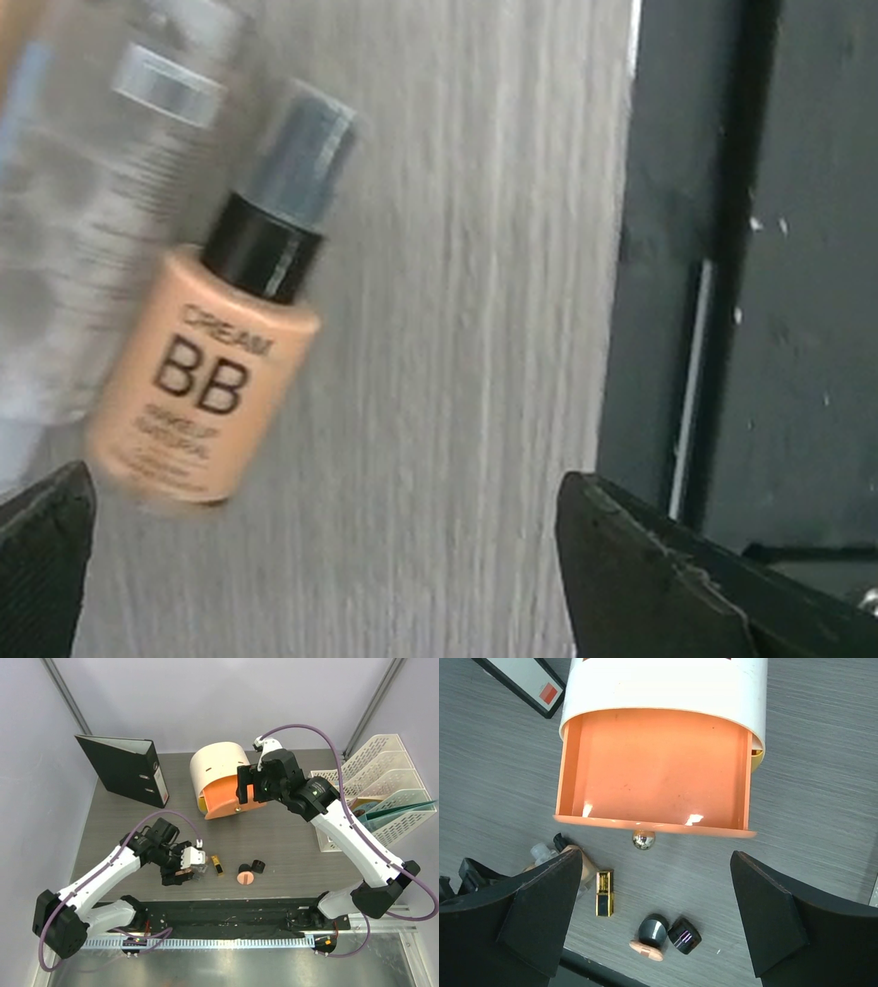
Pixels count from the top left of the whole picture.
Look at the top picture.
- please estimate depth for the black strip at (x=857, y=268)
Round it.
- 23 cm
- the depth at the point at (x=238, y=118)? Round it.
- 21 cm
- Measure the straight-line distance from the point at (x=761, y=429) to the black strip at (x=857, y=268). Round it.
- 4 cm
